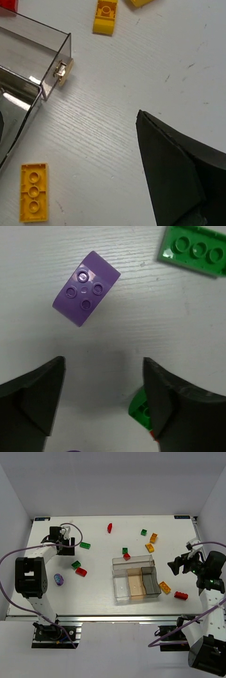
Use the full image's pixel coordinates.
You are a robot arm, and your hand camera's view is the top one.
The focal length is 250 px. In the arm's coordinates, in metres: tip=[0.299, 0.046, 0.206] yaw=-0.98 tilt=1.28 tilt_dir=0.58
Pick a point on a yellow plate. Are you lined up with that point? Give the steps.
Yellow plate: pixel (34, 191)
Spot straight below the gripper: (69, 158)
Gap right in the picture ≈ -0.042 m
Gap up in the picture ≈ -0.041 m
Picture right, in the arm's axes = (cos(yaw), sin(yaw)) = (cos(-0.98), sin(-0.98)) = (0.557, -0.830)
Picture up, in the arm's axes = (-sin(yaw), cos(yaw)) = (0.830, 0.557)
Move = gap right × picture right + gap up × picture up = -0.042 × (0.557, -0.830) + (-0.041) × (0.830, 0.557) = (-0.057, 0.012) m
Goal = tip + move = (0.299, 0.046) + (-0.057, 0.012) = (0.242, 0.058) m
Length of the move = √((-0.057)² + 0.012²) = 0.058 m
Lined up (within 0.02 m)? 0.058 ≥ 0.02, so no
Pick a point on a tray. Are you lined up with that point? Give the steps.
Tray: pixel (41, 27)
Spot straight below the gripper: (69, 158)
Gap right in the picture ≈ -0.041 m
Gap up in the picture ≈ 0.163 m
Picture right, in the arm's axes = (cos(yaw), sin(yaw)) = (cos(-0.98), sin(-0.98)) = (0.557, -0.830)
Picture up, in the arm's axes = (-sin(yaw), cos(yaw)) = (0.830, 0.557)
Move = gap right × picture right + gap up × picture up = -0.041 × (0.557, -0.830) + 0.163 × (0.830, 0.557) = (0.112, 0.125) m
Goal = tip + move = (0.299, 0.046) + (0.112, 0.125) = (0.411, 0.171) m
Length of the move = √(0.112² + 0.125²) = 0.168 m
Lined up (within 0.02 m)? 0.168 ≥ 0.02, so no
